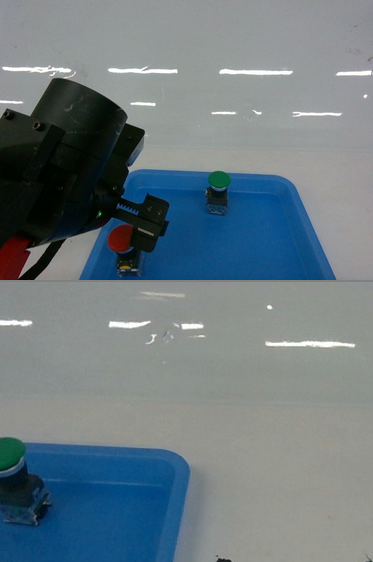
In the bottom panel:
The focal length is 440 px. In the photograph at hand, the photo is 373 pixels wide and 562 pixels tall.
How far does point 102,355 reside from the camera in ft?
1.961

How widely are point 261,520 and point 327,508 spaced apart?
6.7cm

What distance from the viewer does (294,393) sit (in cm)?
57.8

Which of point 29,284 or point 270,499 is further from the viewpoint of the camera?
point 29,284

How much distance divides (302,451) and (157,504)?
17.4cm

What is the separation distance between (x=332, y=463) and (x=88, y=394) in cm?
32.8

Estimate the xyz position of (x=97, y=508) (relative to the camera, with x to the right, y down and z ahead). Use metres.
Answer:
(-0.083, 0.082, 0.429)

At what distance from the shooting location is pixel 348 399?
572 mm

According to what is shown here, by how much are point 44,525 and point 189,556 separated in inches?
5.39

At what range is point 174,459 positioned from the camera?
43.6 centimetres

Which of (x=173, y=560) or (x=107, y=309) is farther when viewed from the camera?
(x=107, y=309)

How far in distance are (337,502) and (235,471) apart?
110 millimetres

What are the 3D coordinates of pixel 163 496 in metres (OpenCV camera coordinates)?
(-0.022, 0.073, 0.437)

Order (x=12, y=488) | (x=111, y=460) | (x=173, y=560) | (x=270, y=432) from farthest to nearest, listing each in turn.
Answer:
(x=270, y=432) > (x=111, y=460) > (x=12, y=488) > (x=173, y=560)

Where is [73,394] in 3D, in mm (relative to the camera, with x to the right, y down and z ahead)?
(-144, -34, 613)

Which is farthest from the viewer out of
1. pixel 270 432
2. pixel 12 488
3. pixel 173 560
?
pixel 270 432

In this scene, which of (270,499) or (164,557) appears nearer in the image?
(164,557)

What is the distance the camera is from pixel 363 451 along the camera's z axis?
0.482 meters

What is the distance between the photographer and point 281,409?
55.7 cm

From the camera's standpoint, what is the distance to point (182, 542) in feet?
1.283

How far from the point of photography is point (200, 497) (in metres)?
0.436

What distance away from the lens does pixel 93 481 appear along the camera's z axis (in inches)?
18.01

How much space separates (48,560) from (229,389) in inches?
12.19
